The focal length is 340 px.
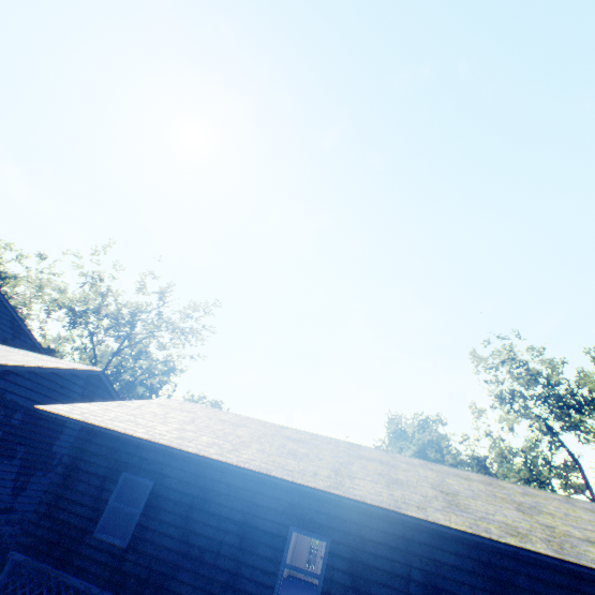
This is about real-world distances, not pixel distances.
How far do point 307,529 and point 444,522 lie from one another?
10.7 ft

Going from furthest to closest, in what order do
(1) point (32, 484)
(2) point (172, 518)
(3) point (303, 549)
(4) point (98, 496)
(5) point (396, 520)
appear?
(3) point (303, 549) → (1) point (32, 484) → (4) point (98, 496) → (2) point (172, 518) → (5) point (396, 520)

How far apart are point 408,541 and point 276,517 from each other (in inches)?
127

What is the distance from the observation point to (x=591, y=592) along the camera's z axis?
264 inches

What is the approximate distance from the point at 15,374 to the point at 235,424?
7652 millimetres

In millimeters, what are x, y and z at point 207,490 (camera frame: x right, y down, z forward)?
(-2397, 5213, 8994)

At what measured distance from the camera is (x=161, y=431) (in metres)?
9.65

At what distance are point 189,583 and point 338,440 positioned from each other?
729 centimetres

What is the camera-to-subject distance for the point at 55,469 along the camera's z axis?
13666mm

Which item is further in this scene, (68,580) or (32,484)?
(32,484)

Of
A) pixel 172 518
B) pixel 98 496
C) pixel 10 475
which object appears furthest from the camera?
pixel 10 475

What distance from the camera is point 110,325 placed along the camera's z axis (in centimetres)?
3835

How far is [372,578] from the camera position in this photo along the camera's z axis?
291 inches

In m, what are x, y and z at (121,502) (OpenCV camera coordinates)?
(-6.46, 7.61, 12.44)

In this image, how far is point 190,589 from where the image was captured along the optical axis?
784 cm

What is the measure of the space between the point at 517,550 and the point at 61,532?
11.0 m

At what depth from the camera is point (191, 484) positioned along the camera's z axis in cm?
915

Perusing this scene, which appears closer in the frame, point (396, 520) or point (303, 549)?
point (396, 520)

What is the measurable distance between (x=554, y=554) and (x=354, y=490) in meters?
3.94

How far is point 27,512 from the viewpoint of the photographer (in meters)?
12.8

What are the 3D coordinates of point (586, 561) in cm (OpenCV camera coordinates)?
(557, 508, 618)

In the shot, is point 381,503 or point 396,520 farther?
point 396,520

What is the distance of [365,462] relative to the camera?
10.7 metres
